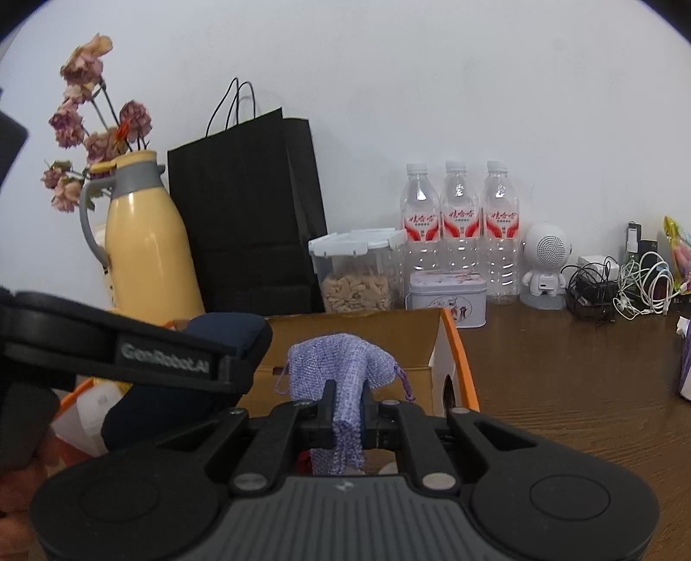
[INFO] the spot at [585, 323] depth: 37.5 cm
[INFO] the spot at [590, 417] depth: 21.4 cm
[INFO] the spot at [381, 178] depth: 50.1 cm
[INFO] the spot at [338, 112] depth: 47.2 cm
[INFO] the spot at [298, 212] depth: 43.9 cm
